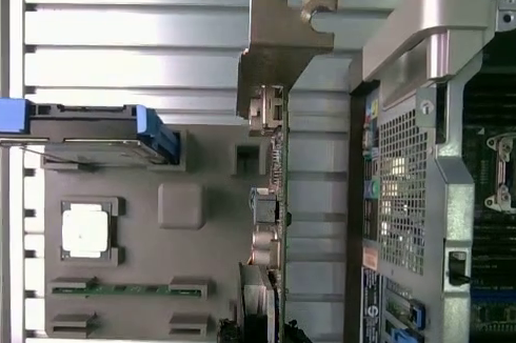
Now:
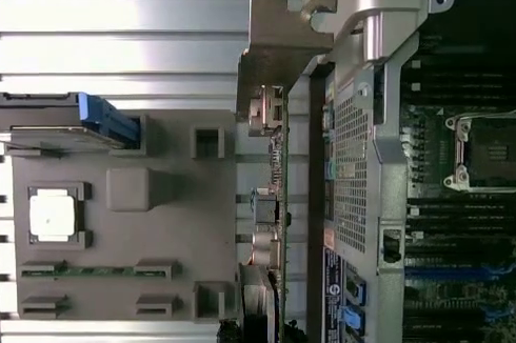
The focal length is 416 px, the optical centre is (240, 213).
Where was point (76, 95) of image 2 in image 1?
[133, 107]
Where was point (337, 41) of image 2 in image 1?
[391, 59]
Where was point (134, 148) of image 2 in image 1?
[173, 164]
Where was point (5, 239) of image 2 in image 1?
[34, 254]
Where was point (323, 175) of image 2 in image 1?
[363, 193]
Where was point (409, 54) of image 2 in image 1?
[472, 72]
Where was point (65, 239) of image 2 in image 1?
[98, 255]
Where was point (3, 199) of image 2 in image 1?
[33, 213]
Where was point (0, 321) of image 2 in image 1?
[26, 339]
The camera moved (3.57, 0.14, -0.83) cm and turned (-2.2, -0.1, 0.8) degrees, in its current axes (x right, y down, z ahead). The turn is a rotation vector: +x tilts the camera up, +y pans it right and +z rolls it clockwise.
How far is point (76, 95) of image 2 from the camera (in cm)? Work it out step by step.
Same point in image 1: (133, 107)
Lens distortion: small
Without the rotation = (133, 107) rotated by (2.2, 0.1, -0.8) degrees = (131, 91)
Shift in x = 131 − 76 = 55 px
Pixels from centre = 131 − 240 = -109 px
Depth = (focal length × move right − pixels from centre × move ahead) / shift = (416 × 3.57 − (-109) × (-0.83)) / 55 = (1485.12 − 90.47) / 55 = 1394.65 / 55 = 25.4 cm
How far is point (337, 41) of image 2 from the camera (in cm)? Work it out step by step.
Same point in image 1: (391, 59)
Lens distortion: small
Without the rotation = (391, 59) rotated by (2.2, 0.1, -0.8) degrees = (392, 38)
Shift in x = 392 − 337 = 55 px
Pixels from centre = 392 − 240 = 152 px
Depth = (focal length × move right − pixels from centre × move ahead) / shift = (416 × 3.57 − 152 × (-0.83)) / 55 = (1485.12 − (-126.16)) / 55 = 1611.28 / 55 = 29.3 cm
